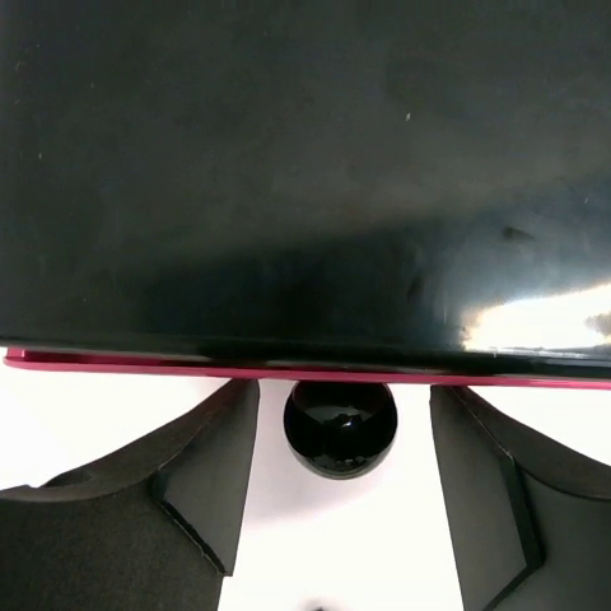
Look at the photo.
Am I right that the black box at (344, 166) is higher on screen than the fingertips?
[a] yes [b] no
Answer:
[a] yes
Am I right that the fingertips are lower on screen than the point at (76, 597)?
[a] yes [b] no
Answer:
[b] no
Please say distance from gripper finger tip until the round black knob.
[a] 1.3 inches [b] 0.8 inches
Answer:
[b] 0.8 inches
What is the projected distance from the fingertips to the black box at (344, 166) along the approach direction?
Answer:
0.4 inches.
